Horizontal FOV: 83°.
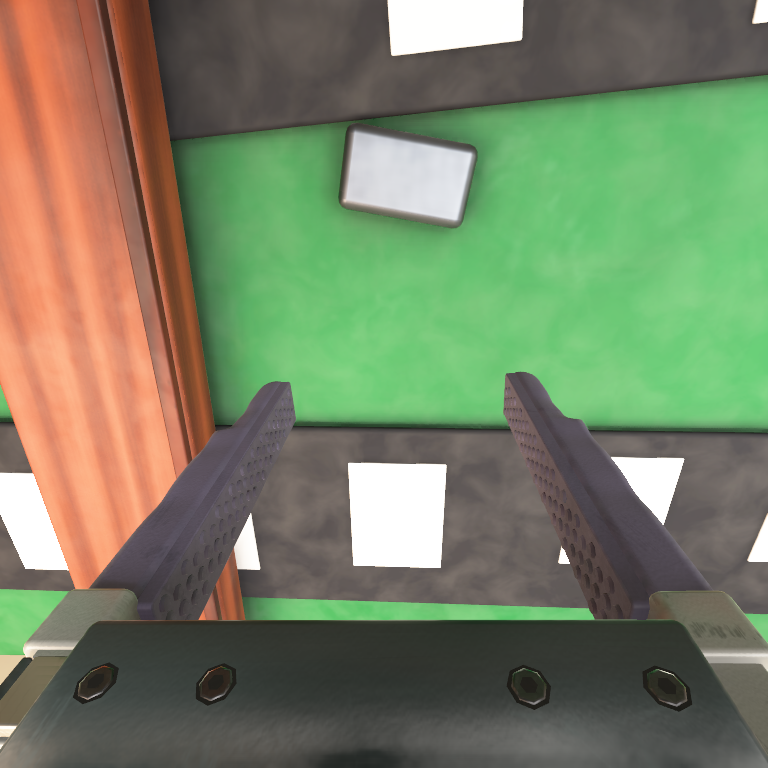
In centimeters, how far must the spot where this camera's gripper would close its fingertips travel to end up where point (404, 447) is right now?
27.4

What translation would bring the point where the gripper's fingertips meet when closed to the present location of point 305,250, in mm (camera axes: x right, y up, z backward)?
(-73, 121, -210)

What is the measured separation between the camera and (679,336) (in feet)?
1.290

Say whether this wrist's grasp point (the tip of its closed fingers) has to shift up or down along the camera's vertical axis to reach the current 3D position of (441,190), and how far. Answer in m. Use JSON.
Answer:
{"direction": "up", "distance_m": 0.150}

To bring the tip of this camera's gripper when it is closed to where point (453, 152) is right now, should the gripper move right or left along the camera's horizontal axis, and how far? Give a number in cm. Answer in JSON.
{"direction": "right", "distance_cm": 4.5}

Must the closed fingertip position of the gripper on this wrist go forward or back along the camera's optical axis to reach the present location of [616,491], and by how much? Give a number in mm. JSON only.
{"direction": "back", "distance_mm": 72}

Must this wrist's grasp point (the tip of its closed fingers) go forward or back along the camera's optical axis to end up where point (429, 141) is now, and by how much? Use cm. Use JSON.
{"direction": "forward", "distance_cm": 14.7}

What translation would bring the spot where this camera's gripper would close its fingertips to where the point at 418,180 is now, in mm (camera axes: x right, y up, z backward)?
(21, 157, -157)

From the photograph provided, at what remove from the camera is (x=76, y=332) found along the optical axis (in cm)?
34.5

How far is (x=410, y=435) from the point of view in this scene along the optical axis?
42.9cm

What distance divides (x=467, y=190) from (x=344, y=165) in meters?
0.094

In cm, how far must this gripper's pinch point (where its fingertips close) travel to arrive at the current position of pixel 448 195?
22.1

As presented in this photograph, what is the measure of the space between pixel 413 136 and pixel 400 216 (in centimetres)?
5.5

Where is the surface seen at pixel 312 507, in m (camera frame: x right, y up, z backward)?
(-0.077, -0.134, -0.471)

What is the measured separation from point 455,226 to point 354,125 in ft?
0.339

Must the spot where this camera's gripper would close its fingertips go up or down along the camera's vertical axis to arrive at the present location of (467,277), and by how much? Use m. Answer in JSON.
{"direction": "up", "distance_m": 0.098}

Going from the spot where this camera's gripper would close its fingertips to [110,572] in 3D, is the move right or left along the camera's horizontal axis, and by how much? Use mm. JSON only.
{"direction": "left", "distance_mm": 57}

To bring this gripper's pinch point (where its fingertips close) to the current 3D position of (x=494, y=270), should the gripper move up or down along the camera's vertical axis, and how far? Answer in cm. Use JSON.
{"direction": "up", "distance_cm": 10.3}

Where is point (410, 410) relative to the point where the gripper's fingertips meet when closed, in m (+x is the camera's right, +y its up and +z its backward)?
(0.022, -0.022, -0.268)

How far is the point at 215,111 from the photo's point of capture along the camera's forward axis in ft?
1.066
